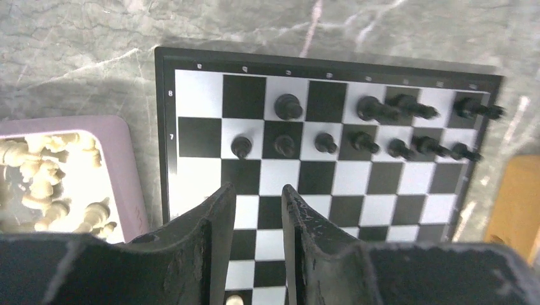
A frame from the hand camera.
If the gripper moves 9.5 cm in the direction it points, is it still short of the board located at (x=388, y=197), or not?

Nope

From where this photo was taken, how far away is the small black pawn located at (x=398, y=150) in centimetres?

About 23.1 cm

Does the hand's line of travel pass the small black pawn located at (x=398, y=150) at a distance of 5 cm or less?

Nope

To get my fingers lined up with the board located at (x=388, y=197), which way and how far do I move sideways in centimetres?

Right 11.4 cm

